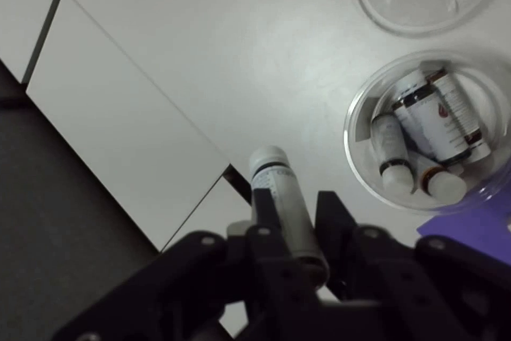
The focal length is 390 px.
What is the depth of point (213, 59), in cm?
44.4
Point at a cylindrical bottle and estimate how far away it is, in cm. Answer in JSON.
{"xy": [272, 173], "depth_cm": 18.9}
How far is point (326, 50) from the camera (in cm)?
38.1
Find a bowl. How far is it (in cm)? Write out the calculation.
Location: (486, 80)
Edges: (433, 50), (433, 213)
Apparent size = 213 − 50 = 163 px
Real size ≈ 14.4 cm
Distance = focal length × real size / apparent size = 390 × 14.4 / 163 = 34.5 cm
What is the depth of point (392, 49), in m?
0.352
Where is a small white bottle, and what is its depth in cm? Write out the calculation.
Location: (443, 185)
Edges: (425, 192), (441, 166)
Apparent size = √((441 − 425)² + (192 − 166)²) = 31 px
Real size ≈ 2.3 cm
Distance = focal length × real size / apparent size = 390 × 2.3 / 31 = 28.9 cm
